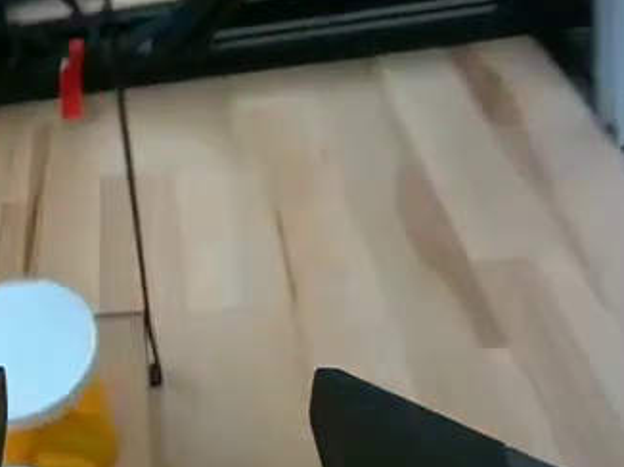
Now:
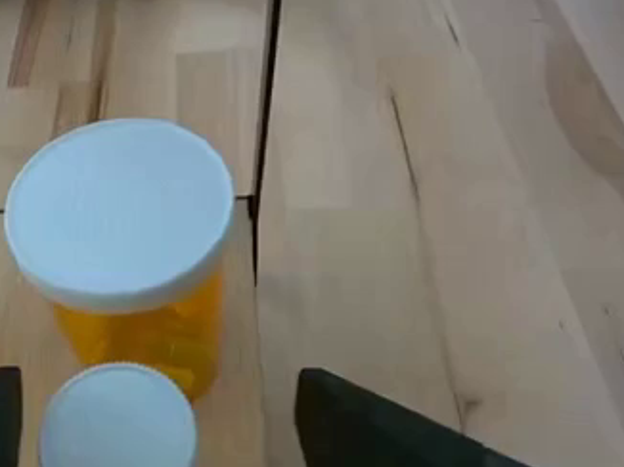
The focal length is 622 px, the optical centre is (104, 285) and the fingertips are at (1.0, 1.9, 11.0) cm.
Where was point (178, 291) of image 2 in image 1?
[59, 414]
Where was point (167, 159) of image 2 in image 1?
[53, 316]
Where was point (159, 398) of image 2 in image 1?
out of view
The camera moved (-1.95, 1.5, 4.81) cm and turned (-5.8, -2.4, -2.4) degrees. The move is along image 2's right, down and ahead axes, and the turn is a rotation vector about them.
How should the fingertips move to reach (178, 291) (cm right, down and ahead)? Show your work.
Same point in image 1: (59, 414)
Lens distortion: small
Without the rotation = (59, 414) rotated by (5.8, 2.4, 2.4) degrees = (82, 348)
Parallax in x = 82 - 178 = -96 px
Pixels from centre = 82 - 104 = -22 px
Depth = (focal length × move right - pixels from centre × move ahead) / parallax = (622 × (-1.95) - (-22) × 4.81) / (-96) = (-1212.9 - (-105.82)) / (-96) = -1107.08 / (-96) = 11.5 cm
Right of the camera = (x - centre x) × depth / focal length = (178 - 104) × 11.5 / 622 = 1.4 cm
Down from the camera = (y - centre y) × depth / focal length = (291 - 285) × 11.5 / 622 = 0.1 cm
From the fingertips = (right, down, depth) - fingertips = (1.4, 0.1, 11.5) - (1.0, 1.9, 11.0) = (0.4, -1.8, 0.5) cm
Would closing now pinch that exact spot? maybe
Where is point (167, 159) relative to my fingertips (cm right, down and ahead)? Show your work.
Same point in image 1: (53, 316)
Lens distortion: small
Without the rotation = (53, 316) rotated by (5.8, 2.4, 2.4) degrees = (79, 251)
Parallax in y = 251 - 159 = 92 px
Pixels from centre = 251 - 285 = -34 px
Depth = (focal length × move down - pixels from centre × move ahead) / parallax = (622 × 1.5 - (-34) × 4.81) / 92 = (933 - (-163.54)) / 92 = 1096.54 / 92 = 11.9 cm
Right of the camera = (x - centre x) × depth / focal length = (167 - 104) × 11.9 / 622 = 1.2 cm
Down from the camera = (y - centre y) × depth / focal length = (159 - 285) × 11.9 / 622 = -2.4 cm
From the fingertips = (right, down, depth) - fingertips = (1.2, -2.4, 11.9) - (1.0, 1.9, 11.0) = (0.2, -4.3, 0.9) cm
Would closing now pinch that exact spot? no
